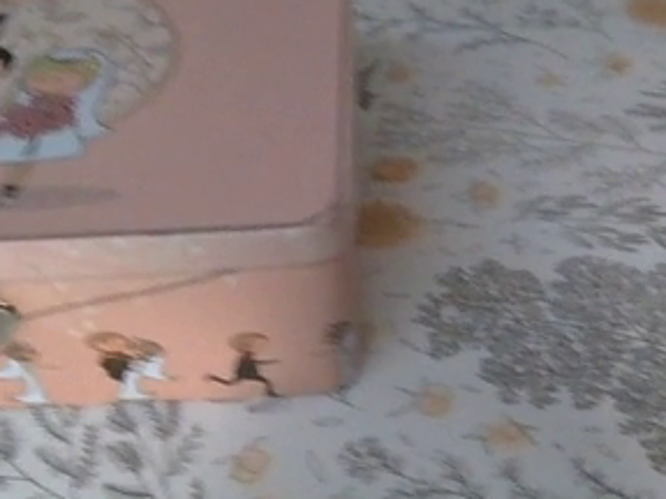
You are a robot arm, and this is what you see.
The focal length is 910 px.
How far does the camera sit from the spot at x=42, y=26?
about 37.4 cm
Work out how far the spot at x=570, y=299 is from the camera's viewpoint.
about 36.1 cm
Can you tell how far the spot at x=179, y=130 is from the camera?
about 31.6 cm
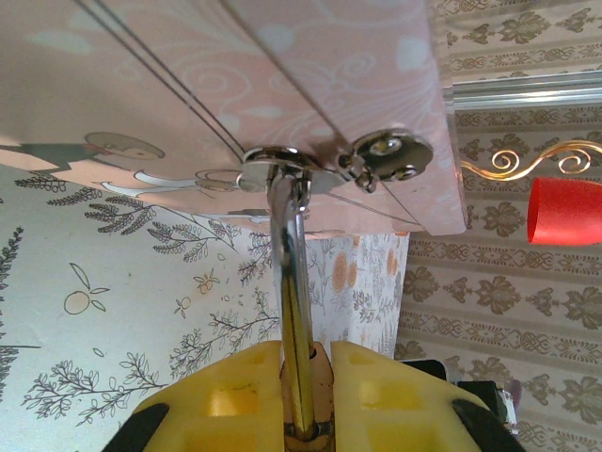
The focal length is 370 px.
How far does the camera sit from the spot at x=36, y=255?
about 11.0 cm
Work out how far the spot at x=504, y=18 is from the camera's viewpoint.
about 58.2 cm
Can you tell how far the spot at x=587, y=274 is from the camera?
about 60.4 cm
